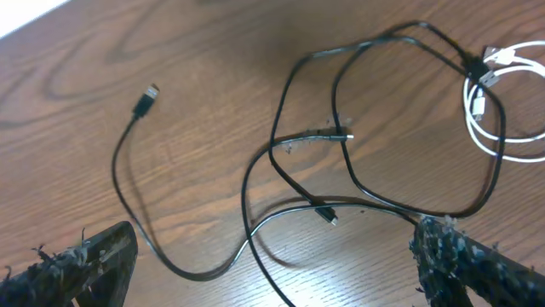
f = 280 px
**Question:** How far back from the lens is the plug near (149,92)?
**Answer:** Approximately 13.4 in

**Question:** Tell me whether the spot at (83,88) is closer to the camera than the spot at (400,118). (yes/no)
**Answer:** No

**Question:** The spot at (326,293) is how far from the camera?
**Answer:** Approximately 11.7 in

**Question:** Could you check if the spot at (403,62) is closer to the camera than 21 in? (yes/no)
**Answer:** Yes

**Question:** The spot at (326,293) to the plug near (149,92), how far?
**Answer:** Approximately 12.3 in

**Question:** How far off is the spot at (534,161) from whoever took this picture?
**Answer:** Approximately 11.0 in

